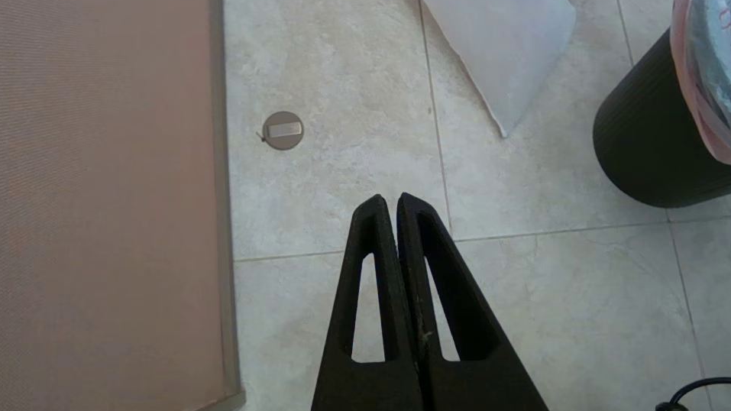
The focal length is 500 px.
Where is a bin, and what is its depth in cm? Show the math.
Location: (653, 153)
Edges: (621, 81), (705, 201)
Span in pixels = √((705 - 621)² + (201 - 81)²) = 146 px
Physical span ≈ 19.0 cm
Depth = focal length × physical span / span in pixels = 500 × 19.0 / 146 = 65.1 cm
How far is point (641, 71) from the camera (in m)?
0.597
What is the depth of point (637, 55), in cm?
75.5
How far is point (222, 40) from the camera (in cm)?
71.5
